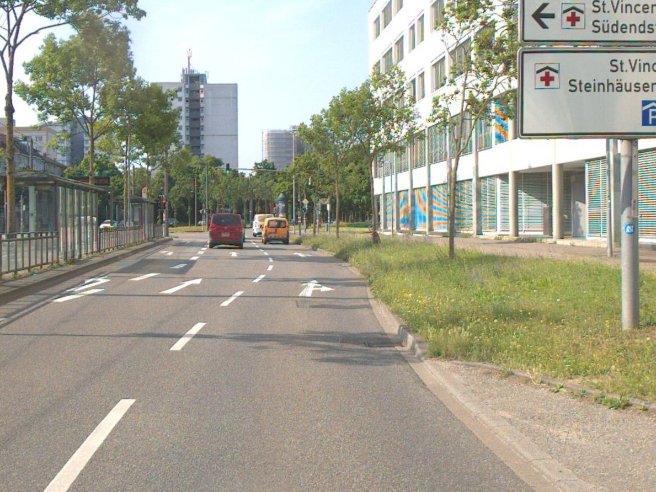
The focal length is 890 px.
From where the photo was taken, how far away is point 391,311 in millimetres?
14773

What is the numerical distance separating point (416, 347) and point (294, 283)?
411 inches

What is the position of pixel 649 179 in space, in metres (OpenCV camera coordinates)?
(9.89, -1.96, 28.24)

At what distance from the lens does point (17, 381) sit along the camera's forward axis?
8412mm

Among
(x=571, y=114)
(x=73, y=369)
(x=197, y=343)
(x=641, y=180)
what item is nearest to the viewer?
(x=73, y=369)

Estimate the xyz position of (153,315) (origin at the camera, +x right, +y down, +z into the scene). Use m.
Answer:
(-2.85, 1.07, 14.36)

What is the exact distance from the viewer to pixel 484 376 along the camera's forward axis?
920cm

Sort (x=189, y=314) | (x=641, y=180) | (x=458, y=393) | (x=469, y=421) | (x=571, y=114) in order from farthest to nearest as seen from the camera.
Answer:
(x=641, y=180) > (x=189, y=314) > (x=571, y=114) > (x=458, y=393) > (x=469, y=421)

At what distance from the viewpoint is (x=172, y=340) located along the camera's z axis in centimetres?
1169

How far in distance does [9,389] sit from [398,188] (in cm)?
6029

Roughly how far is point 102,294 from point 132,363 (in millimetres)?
8781

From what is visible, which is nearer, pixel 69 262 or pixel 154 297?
pixel 154 297

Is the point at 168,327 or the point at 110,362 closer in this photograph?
the point at 110,362

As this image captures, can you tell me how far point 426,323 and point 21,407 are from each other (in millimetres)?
6049

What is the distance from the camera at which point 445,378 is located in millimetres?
9282

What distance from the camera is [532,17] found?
34.0ft

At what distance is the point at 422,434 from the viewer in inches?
271

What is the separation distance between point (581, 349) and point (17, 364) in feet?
20.2

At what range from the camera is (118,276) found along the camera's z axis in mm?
23316

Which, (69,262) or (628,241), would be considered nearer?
(69,262)

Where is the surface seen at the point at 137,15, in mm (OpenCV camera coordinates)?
(-5080, -5869, 23332)

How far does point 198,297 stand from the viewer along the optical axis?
17605mm

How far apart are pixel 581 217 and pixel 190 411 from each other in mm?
33071
